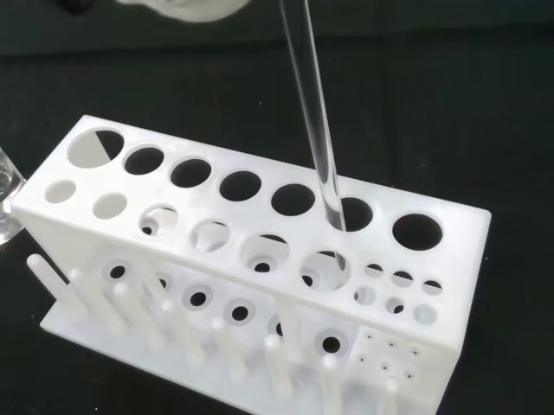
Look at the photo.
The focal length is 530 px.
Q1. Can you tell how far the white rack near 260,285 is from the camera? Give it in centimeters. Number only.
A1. 22.7

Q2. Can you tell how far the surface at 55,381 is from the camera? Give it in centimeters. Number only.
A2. 30.5

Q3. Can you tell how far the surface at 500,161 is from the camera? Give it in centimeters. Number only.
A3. 36.9

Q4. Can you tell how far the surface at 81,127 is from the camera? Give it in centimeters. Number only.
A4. 30.3

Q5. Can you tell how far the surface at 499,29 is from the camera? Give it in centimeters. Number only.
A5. 45.5

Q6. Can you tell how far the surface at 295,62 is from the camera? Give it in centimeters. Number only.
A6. 16.8

